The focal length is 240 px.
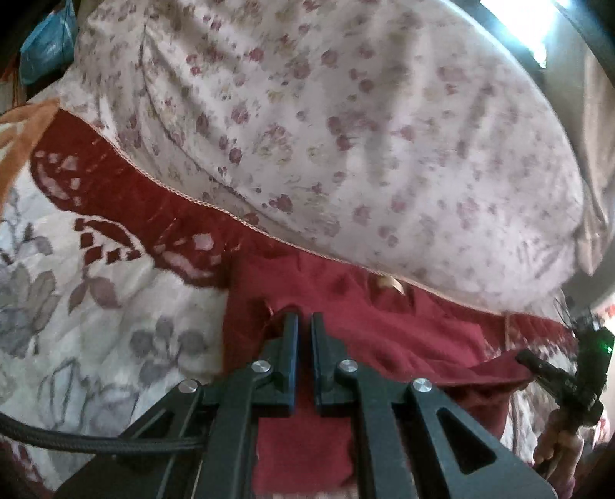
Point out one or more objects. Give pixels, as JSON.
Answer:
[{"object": "patterned blanket", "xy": [96, 307]}]

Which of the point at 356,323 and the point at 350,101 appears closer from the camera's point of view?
the point at 356,323

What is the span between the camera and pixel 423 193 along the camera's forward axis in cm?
32.4

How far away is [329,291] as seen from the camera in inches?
10.56

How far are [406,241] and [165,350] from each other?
35.5cm

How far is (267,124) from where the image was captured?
0.929ft

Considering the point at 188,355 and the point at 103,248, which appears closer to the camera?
the point at 188,355

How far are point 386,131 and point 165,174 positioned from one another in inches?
13.01

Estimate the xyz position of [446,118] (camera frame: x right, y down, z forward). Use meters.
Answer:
(0.225, -0.221, 0.277)

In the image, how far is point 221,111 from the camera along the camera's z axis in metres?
0.268

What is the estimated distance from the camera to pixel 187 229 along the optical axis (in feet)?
0.908

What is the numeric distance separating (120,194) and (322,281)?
0.306 metres

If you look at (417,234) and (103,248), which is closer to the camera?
(103,248)

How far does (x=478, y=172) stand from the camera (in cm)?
32.1

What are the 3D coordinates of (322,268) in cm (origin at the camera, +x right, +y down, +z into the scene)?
(2.4, 1.5, 30.8)

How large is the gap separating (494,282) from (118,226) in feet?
2.255

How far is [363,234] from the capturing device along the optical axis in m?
0.344

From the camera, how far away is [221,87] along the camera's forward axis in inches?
10.26
